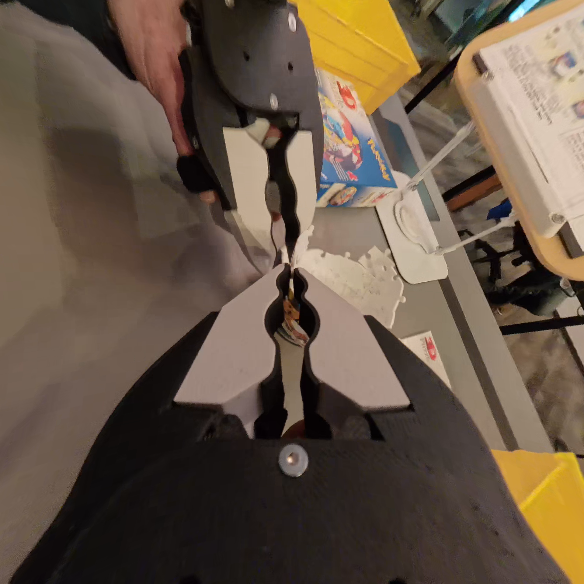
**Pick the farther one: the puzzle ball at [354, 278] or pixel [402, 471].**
puzzle ball at [354, 278]

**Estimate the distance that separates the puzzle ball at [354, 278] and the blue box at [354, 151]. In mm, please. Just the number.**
192

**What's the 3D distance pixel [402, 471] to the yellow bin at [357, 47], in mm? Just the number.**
487

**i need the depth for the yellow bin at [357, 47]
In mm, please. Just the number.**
345

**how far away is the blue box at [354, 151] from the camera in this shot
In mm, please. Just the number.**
331

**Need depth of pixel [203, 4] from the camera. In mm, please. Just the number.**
108

